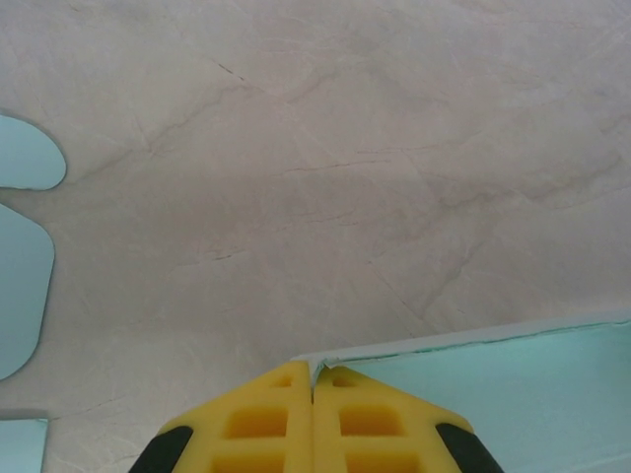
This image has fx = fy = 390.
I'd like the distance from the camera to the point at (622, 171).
27.3 centimetres or so.

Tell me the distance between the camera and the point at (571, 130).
That's 27.4 centimetres.

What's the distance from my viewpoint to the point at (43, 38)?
Roughly 21.3 centimetres.

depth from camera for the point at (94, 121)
Approximately 20.7 centimetres.

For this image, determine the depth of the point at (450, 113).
Looks like 25.6 centimetres.

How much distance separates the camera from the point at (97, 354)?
Estimated at 18.0 centimetres.

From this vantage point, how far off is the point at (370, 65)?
25.3 centimetres or so.

